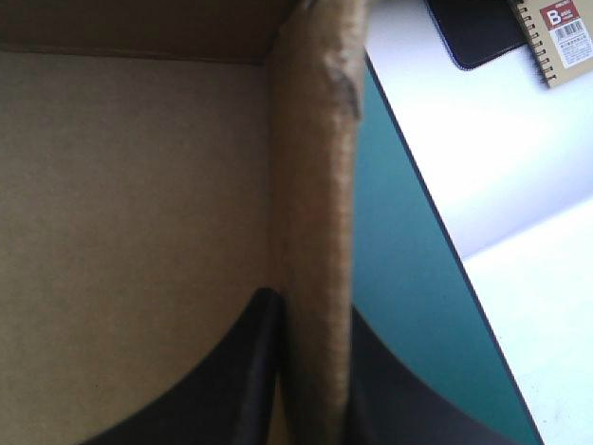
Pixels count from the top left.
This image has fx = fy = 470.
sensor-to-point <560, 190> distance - 33.5 centimeters
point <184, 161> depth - 14.9 centimeters
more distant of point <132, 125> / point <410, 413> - point <132, 125>
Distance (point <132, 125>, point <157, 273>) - 4.7 centimeters
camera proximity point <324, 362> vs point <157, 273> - point <324, 362>
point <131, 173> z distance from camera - 14.7 centimeters
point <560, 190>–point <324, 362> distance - 31.4 centimeters
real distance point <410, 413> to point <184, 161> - 10.5 centimeters
